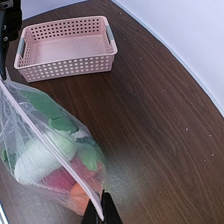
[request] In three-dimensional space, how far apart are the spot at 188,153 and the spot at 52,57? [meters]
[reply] 0.518 meters.
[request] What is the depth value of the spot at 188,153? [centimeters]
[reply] 41.1 centimeters.
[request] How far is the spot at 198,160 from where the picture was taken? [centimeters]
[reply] 40.3 centimeters.
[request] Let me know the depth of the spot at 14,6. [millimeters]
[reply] 151 millimeters.
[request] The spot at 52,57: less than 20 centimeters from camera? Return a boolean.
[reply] False
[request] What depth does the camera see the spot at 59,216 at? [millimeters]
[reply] 318 millimeters.
